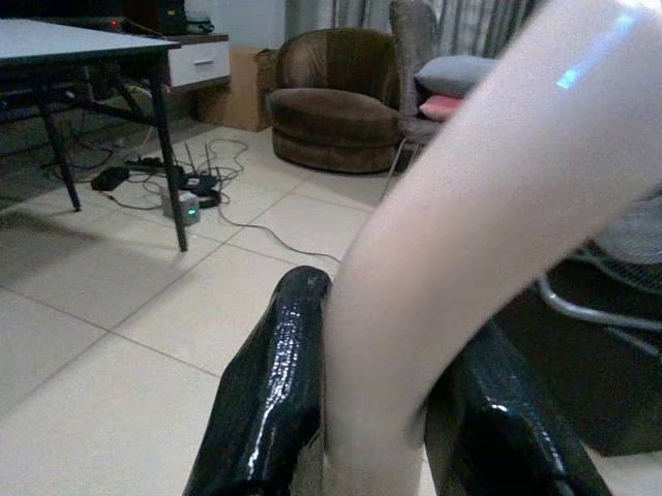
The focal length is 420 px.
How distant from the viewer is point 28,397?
0.893m

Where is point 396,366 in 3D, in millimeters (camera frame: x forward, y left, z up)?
(64, -10, -19)

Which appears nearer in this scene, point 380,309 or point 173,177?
point 380,309

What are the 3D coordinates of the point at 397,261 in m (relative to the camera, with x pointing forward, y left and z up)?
(0.060, -0.009, -0.003)

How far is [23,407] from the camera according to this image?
0.873 metres

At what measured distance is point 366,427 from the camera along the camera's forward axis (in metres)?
0.070

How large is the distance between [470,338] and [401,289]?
1.5cm

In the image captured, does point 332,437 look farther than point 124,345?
No

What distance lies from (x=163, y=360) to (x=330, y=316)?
1045mm

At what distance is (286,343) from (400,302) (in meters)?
0.018

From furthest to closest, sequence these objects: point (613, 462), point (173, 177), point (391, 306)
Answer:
point (173, 177) > point (613, 462) > point (391, 306)

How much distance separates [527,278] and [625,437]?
1041 millimetres

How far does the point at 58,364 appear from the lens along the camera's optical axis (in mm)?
964

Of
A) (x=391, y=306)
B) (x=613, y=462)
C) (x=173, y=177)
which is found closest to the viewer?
(x=391, y=306)

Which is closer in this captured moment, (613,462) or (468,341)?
(468,341)

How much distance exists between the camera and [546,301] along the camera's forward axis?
32.81 inches

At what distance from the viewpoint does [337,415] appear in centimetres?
7.2

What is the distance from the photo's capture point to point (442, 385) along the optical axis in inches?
2.62

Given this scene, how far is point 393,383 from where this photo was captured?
6.6 cm

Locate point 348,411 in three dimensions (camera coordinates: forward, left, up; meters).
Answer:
(0.070, -0.003, -0.028)

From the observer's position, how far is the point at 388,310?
0.201ft
